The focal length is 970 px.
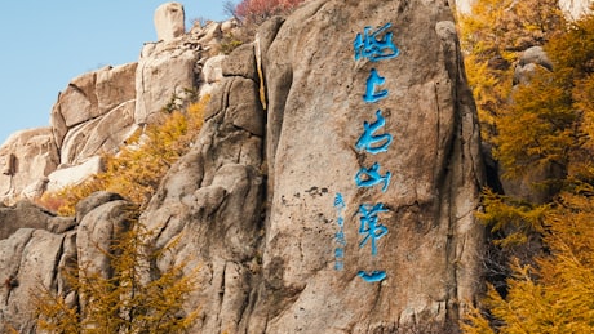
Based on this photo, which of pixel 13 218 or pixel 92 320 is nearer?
pixel 92 320

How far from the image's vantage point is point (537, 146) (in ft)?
54.6

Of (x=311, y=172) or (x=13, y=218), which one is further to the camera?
(x=13, y=218)

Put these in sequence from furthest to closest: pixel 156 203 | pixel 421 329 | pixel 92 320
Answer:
pixel 156 203 → pixel 421 329 → pixel 92 320

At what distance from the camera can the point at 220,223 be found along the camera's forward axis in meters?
17.7

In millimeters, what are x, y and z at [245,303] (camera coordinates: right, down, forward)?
(-846, 2316, 16634)

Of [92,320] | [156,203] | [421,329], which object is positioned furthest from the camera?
[156,203]

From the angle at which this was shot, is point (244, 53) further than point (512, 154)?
Yes

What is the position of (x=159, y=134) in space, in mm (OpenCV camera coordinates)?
(-4615, -1094, 33838)

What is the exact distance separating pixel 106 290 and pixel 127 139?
2829 centimetres

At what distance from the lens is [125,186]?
2928cm

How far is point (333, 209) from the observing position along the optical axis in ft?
54.8

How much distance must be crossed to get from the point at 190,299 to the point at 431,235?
4.25 meters

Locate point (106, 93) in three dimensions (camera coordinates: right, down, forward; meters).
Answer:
(-8.79, -3.43, 46.80)

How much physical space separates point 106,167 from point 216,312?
24.5 m

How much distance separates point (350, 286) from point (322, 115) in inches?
131

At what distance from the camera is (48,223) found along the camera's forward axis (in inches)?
822

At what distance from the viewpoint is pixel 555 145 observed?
1646cm

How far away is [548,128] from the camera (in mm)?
16666

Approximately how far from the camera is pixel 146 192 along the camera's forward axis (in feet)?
80.1

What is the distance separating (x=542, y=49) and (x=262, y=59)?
6093mm

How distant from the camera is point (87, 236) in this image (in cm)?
1903

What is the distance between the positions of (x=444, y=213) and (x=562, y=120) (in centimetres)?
273
